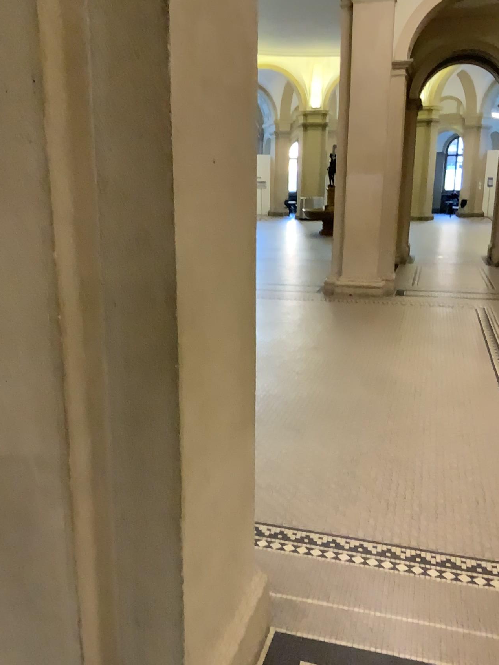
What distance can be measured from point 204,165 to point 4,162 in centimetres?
49

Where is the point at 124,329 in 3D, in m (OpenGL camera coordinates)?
(-0.28, 0.01, -1.42)

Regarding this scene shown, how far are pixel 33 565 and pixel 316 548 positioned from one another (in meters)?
1.66

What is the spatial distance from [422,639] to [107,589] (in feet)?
4.24

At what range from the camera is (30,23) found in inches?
45.1

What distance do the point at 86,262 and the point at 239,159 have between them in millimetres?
634

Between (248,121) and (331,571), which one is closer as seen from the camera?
(248,121)

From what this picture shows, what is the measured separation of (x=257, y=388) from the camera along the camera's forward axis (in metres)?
4.82

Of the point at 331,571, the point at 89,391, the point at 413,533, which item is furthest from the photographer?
the point at 413,533

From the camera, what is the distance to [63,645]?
144 centimetres

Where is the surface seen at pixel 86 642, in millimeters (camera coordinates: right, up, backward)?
(-381, -725, -1456)

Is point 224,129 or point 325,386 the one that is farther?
point 325,386

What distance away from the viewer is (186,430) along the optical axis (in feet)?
5.00

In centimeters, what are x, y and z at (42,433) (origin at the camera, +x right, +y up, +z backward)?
(-44, -21, -132)

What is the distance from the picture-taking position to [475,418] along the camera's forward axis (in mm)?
4329

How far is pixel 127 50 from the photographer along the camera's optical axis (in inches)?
50.0

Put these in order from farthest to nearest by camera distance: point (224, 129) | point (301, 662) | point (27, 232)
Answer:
point (301, 662), point (224, 129), point (27, 232)

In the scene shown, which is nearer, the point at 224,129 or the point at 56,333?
the point at 56,333

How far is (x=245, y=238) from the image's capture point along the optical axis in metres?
1.85

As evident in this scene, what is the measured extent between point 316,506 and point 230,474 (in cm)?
140

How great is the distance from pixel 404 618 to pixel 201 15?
2.13 metres

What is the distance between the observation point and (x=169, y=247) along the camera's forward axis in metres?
1.36

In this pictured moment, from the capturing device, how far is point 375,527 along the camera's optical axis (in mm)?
2979
